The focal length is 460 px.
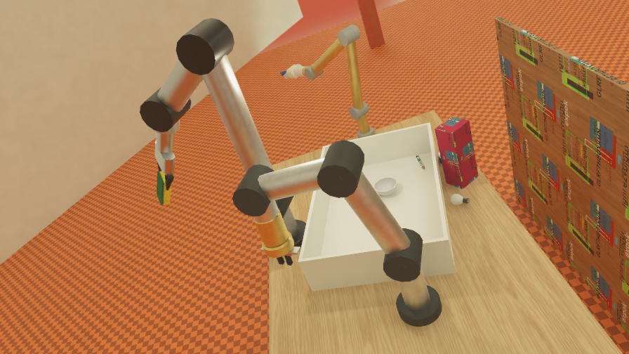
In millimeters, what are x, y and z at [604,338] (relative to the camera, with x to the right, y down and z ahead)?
(592, 331, 938)

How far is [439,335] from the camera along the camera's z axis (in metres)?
1.067

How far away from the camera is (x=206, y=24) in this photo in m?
1.145

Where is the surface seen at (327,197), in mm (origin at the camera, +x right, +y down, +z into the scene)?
(46, 71, 1618)

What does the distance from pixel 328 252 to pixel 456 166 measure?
47.5cm

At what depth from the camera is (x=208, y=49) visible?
1.104 m

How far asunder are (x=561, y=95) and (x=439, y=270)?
71.4cm

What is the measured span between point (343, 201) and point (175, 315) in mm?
1254

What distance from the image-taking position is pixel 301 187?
0.957 m

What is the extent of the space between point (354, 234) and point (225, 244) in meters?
1.428

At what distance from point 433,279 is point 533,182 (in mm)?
978

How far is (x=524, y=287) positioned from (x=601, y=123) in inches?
21.11

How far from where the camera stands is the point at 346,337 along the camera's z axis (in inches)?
45.11

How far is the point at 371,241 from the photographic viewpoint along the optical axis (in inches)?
54.94

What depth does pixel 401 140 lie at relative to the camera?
1662 millimetres

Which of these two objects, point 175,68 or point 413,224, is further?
point 413,224

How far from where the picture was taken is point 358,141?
168.9 cm

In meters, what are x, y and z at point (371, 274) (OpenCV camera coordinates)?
(0.153, 0.265, 1.242)

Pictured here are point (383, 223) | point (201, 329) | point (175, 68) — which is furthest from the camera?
point (201, 329)

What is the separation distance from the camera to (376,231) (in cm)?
97.6

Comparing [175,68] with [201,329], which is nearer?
[175,68]

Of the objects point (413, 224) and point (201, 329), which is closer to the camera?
point (413, 224)

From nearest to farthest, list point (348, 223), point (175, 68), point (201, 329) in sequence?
1. point (175, 68)
2. point (348, 223)
3. point (201, 329)
